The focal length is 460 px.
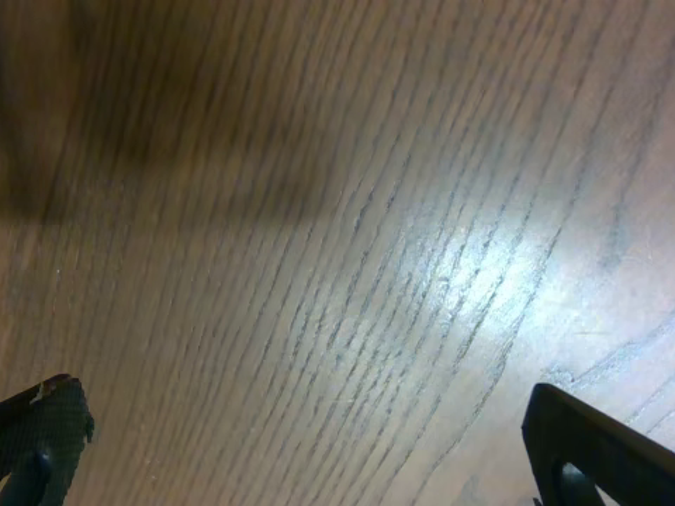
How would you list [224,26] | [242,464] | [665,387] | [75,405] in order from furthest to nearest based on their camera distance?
[665,387]
[242,464]
[224,26]
[75,405]

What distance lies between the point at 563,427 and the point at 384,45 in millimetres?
101

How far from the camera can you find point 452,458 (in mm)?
185

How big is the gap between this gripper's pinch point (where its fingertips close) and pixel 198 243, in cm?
6.5

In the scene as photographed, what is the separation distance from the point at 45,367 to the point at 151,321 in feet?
0.13

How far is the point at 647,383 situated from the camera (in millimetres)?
189

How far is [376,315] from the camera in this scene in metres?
0.15

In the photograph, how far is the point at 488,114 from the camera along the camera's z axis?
13.8 centimetres

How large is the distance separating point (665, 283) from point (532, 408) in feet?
0.36

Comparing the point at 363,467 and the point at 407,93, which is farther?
the point at 363,467

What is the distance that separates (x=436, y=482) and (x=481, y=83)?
0.15m

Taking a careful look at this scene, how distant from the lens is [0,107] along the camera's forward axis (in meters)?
0.11

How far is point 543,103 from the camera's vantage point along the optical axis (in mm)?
140

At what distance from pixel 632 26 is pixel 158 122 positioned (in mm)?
137

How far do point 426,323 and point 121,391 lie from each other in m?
0.11

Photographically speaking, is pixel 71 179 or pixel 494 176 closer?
pixel 71 179

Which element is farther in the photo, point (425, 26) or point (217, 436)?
point (217, 436)

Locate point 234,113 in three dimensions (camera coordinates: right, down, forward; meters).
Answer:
(-0.029, -0.039, 0.124)

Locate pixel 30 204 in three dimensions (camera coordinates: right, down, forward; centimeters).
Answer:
(-8.8, -1.4, 12.2)

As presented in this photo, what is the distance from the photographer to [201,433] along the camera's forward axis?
0.16 meters

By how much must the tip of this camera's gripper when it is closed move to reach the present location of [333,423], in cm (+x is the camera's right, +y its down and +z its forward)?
(0.7, 2.9, 7.4)

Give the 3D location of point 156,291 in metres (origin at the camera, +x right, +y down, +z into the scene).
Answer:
(-0.057, 0.012, 0.138)

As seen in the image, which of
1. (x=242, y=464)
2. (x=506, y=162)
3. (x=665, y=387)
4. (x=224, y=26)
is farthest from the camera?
(x=665, y=387)

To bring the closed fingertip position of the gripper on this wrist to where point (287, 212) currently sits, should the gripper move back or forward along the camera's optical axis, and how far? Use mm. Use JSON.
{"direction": "forward", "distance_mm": 42}

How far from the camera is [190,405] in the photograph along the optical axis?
15.5 centimetres

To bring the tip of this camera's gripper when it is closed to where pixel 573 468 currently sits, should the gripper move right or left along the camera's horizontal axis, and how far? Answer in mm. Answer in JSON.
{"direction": "right", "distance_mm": 49}

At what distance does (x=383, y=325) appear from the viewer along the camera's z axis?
6.19 inches
